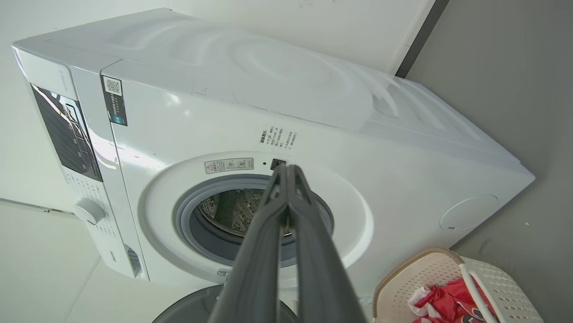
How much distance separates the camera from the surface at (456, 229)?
Approximately 0.455 m.
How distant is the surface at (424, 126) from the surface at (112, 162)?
Close to 0.536 m.
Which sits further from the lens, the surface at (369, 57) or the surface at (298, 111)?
The surface at (369, 57) lies farther out.
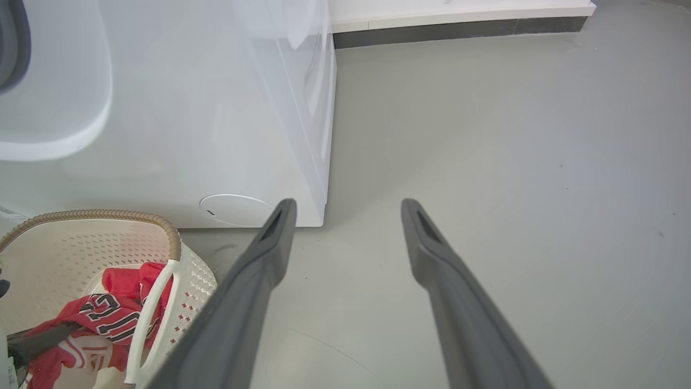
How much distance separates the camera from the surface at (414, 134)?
Approximately 0.565 m.
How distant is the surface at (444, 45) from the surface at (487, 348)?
Close to 0.841 m.
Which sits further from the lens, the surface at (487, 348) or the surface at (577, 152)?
The surface at (577, 152) lies farther out.
